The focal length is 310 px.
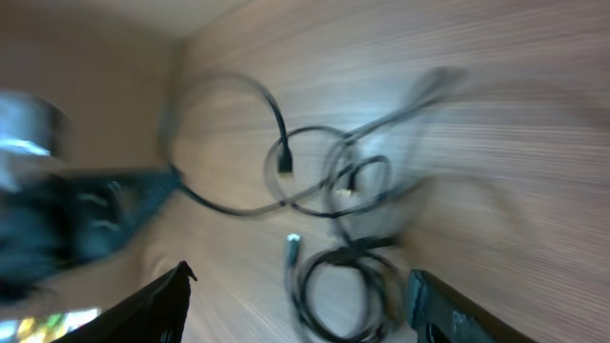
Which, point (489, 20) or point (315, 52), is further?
point (315, 52)

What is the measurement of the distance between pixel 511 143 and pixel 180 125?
726 millimetres

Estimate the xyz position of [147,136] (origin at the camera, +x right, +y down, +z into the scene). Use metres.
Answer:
(-0.438, -0.096, 0.871)

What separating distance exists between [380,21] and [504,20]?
0.132m

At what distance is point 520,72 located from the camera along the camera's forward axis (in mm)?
242

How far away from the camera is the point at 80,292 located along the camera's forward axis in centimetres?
81.1

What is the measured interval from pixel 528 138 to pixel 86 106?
916 millimetres

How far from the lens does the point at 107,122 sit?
0.809m

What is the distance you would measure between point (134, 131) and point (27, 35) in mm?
299

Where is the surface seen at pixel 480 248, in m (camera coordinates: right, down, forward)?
(0.145, 0.063, 0.249)

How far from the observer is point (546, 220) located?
0.220 meters

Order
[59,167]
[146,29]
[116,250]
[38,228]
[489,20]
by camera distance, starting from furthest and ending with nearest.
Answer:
[146,29], [59,167], [489,20], [116,250], [38,228]

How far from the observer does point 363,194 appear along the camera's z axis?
1.123 feet

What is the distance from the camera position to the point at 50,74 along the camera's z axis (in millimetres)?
731

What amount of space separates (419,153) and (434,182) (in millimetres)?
31

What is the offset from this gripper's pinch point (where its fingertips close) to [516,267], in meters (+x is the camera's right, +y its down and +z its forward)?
(0.162, 0.038, 0.136)

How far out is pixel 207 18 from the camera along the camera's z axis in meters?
0.707

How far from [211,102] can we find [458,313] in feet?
2.186

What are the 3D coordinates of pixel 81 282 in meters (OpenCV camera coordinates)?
(-0.584, 0.296, 0.810)

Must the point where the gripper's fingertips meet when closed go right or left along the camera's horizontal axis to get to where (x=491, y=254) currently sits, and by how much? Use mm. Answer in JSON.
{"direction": "right", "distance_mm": 151}

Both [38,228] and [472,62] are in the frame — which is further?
[472,62]

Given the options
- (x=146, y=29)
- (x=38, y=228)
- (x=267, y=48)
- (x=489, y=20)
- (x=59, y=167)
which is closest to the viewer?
(x=38, y=228)

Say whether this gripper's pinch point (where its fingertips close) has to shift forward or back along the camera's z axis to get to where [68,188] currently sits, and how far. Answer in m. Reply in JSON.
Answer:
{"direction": "forward", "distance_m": 0.118}

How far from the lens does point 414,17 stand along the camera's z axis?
31.9 cm

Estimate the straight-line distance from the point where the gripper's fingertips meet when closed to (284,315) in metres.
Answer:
0.359

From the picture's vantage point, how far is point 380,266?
0.316m
